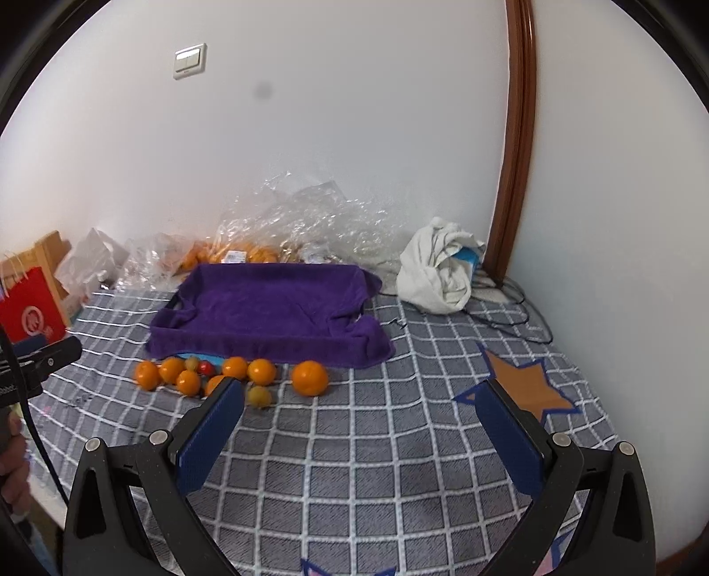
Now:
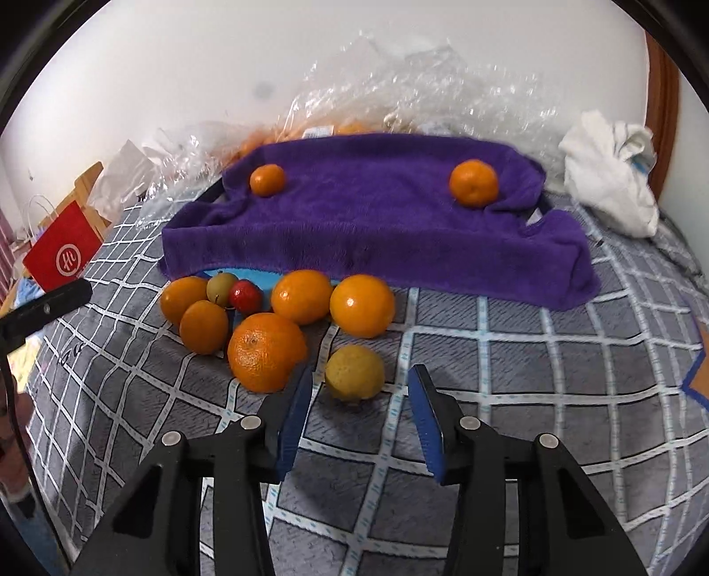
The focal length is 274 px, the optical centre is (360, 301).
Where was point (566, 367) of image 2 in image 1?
[357, 393]
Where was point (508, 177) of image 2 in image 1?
[349, 292]
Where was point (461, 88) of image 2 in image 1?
[333, 221]
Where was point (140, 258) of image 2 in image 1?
[125, 340]
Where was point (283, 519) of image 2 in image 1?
[235, 457]
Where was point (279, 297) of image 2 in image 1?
[225, 369]
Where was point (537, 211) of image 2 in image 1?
[360, 314]
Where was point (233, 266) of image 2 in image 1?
[195, 352]
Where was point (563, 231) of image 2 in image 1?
[362, 328]
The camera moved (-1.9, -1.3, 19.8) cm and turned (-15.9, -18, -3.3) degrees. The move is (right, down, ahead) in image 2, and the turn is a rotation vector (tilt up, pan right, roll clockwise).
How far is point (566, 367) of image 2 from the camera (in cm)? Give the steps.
In image 1: (357, 393)
Lens distortion: too large to triangulate
Estimated depth ≈ 11.5 cm
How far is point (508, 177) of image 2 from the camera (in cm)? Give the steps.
In image 1: (349, 292)
Lens distortion: too large to triangulate
Estimated depth ≈ 22.1 cm
